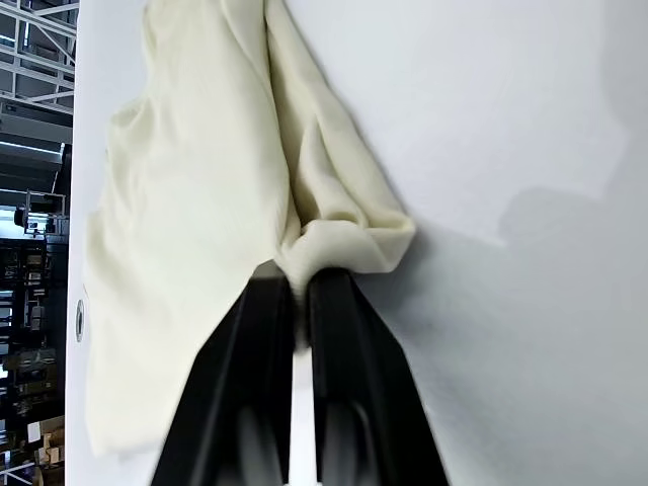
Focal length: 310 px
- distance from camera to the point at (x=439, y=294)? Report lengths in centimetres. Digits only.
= 8.1
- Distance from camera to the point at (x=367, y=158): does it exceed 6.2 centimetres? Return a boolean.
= true
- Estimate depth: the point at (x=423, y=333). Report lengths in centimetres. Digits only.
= 8.4
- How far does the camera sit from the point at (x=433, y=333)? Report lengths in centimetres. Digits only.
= 8.2
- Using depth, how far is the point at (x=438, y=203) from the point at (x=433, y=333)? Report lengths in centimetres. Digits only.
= 3.5
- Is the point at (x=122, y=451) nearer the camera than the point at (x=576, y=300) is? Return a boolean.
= false
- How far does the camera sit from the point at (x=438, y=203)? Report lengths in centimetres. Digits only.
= 8.1
